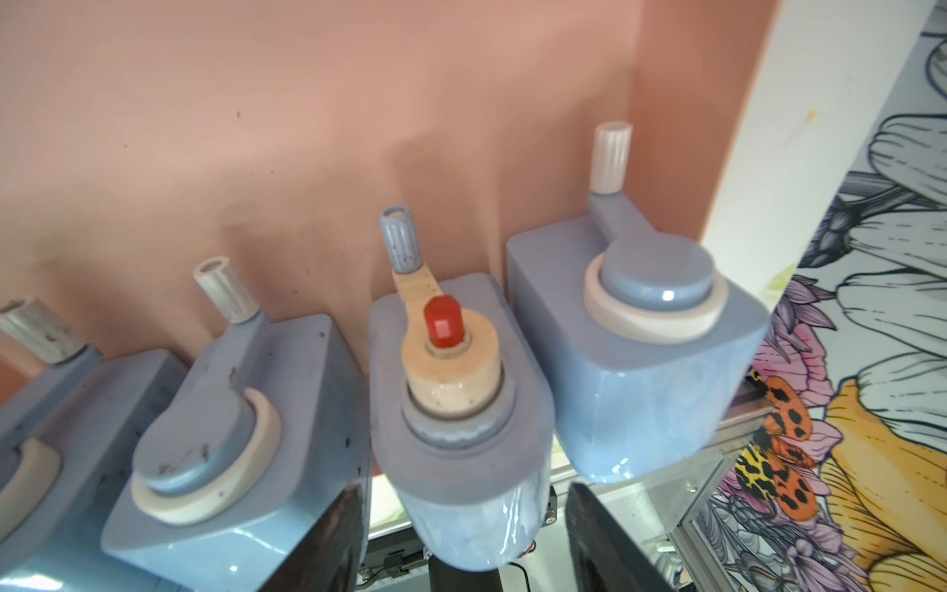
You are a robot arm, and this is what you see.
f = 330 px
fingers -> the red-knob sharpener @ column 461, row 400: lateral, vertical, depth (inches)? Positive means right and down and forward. (-0.1, -1.3, +0.0)
